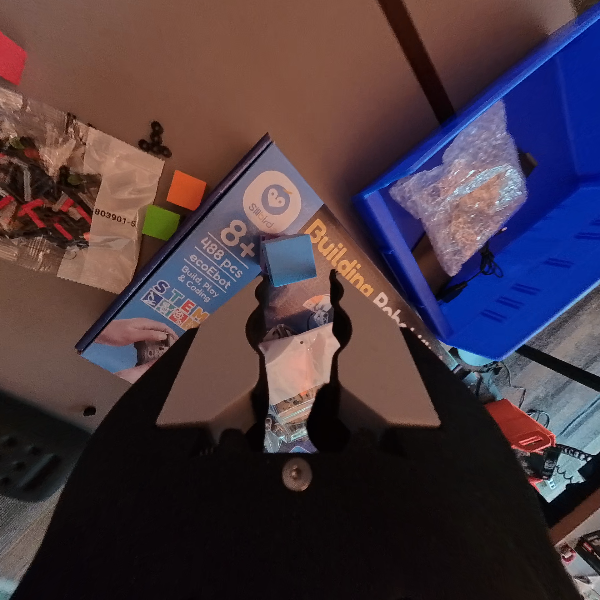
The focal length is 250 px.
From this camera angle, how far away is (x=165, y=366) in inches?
3.03

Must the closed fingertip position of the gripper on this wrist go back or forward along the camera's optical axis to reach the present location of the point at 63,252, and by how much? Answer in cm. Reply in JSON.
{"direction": "forward", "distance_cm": 6.5}

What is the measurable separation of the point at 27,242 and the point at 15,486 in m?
0.25

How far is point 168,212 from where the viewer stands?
0.21 m

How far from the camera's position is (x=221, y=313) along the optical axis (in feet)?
0.33

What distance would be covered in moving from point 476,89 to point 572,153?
16.6cm

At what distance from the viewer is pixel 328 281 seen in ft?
0.75

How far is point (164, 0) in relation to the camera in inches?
7.47

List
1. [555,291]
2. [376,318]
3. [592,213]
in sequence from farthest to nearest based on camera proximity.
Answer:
1. [592,213]
2. [555,291]
3. [376,318]

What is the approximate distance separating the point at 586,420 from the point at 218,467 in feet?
9.71

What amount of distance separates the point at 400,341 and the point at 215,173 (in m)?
0.23

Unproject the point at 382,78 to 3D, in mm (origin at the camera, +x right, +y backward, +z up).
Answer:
(79, -241, 212)

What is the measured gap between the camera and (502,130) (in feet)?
0.79

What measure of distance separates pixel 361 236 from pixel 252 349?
23.5 centimetres

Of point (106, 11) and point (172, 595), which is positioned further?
point (106, 11)

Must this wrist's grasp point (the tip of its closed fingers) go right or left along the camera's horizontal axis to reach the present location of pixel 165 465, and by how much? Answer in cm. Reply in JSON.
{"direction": "left", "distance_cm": 2.9}

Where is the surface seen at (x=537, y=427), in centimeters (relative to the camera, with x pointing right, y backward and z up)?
(124.6, -132.2, -67.2)

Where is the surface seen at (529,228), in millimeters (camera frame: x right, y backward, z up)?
(302, -331, 94)

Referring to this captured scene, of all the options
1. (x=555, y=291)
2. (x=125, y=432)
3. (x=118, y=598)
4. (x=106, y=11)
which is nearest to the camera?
(x=118, y=598)

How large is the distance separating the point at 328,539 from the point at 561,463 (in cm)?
240.4

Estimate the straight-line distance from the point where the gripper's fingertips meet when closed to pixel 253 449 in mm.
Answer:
183

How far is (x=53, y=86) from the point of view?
190 millimetres

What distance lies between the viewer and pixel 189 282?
201mm

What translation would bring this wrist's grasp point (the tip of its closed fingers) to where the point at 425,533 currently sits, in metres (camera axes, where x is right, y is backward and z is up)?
(0.021, 0.110, -0.054)

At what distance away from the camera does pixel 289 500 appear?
0.05m

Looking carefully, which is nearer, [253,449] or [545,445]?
[253,449]

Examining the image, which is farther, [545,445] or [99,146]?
[545,445]
